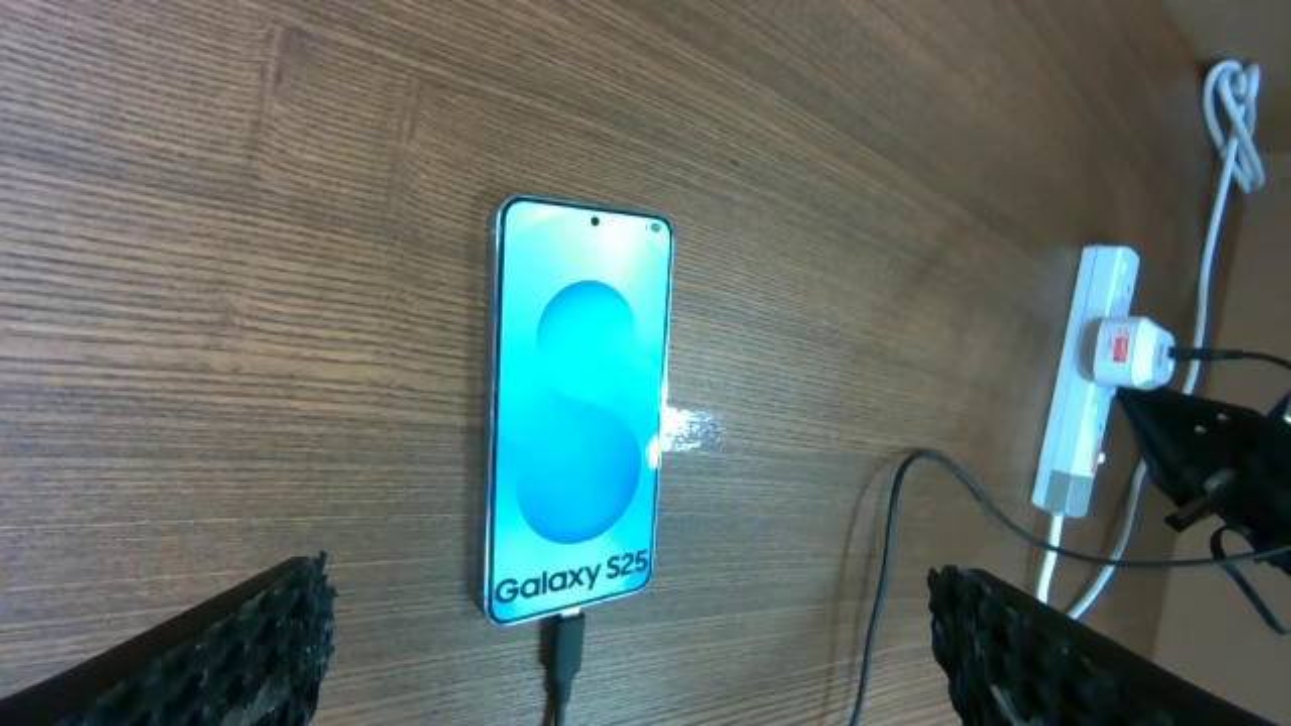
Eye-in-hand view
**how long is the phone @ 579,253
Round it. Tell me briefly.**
Best guess, 15 centimeters.

